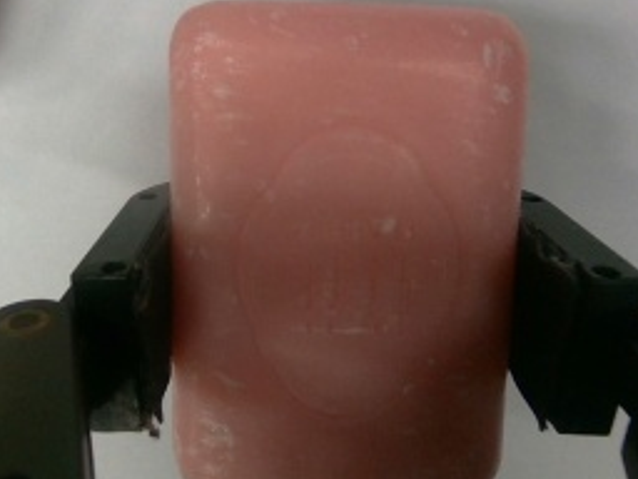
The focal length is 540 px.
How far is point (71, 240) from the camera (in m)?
0.130
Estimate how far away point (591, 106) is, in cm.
11.8
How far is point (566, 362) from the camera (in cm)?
6.7
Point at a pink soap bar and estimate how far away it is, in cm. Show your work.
Pixel: (350, 106)
Edge pixels: (175, 250), (514, 250)
Span in pixels = 514 − 175 = 339 px
Actual span ≈ 4.5 cm
Distance = focal length × actual span ÷ span in pixels = 540 × 4.5 ÷ 339 = 7.2 cm
